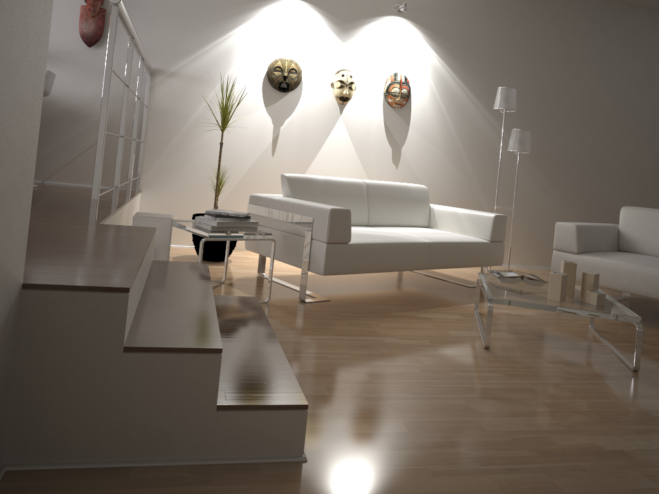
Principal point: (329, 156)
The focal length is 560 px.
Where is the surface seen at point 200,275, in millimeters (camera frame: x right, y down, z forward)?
(-543, 500, 2372)

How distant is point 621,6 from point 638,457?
5300mm

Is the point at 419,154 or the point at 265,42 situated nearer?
the point at 265,42

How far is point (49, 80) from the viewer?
4067mm

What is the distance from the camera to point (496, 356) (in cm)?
265

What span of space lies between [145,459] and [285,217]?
213 cm

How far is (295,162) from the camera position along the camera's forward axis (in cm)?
510

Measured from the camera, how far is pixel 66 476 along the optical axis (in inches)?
53.8

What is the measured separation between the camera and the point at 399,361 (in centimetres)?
244

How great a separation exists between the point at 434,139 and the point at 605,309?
9.29 feet

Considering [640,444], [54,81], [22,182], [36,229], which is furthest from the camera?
[54,81]

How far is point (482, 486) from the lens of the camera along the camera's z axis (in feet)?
4.94

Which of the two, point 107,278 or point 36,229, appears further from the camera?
point 36,229

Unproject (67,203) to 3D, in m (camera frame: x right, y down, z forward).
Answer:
(-1.51, 0.27, 3.25)

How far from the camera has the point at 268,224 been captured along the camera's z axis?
369cm

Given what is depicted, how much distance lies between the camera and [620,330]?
3.41 meters

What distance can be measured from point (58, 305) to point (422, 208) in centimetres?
353

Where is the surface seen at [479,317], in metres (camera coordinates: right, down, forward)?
(0.89, 0.95, 3.34)

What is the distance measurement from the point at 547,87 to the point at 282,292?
3667 mm

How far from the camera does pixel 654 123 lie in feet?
19.8

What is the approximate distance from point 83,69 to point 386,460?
161 inches

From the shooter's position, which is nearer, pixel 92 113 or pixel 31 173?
pixel 31 173

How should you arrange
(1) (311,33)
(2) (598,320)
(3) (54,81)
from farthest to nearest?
1. (1) (311,33)
2. (3) (54,81)
3. (2) (598,320)
